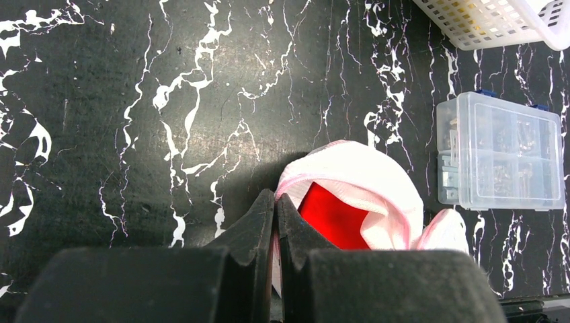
How far away does point 527,46 sit from the point where this was shot, in m?
=> 0.469 m.
Which one is less deep in the scene, point 70,14 or point 236,237?
=> Point 236,237.
Need depth of point 66,138 from the camera. [m]
=> 0.210 m.
Estimate the distance between the camera and point 148,182. [m]
=> 0.230 m.
is point 356,31 further away than 0.4 m from cam
Write 1 for yes and 0 for no.
=> 0
